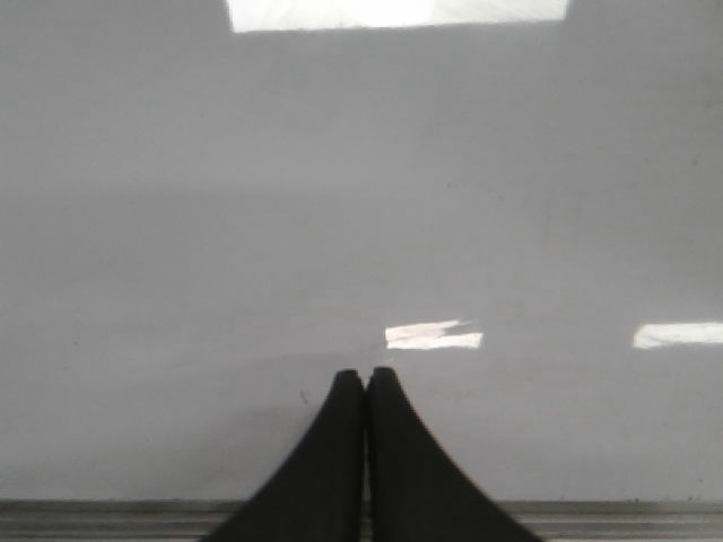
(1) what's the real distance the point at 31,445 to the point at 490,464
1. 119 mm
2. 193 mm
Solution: 1.
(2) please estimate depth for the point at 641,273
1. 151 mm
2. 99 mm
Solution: 1.
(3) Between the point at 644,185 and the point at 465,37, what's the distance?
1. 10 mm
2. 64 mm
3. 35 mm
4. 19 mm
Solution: 2.
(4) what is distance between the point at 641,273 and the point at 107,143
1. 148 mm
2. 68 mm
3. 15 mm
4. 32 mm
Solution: 1.
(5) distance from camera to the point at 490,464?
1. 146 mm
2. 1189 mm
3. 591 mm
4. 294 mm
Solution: 1.
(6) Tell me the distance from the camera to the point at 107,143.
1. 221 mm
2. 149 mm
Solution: 2.
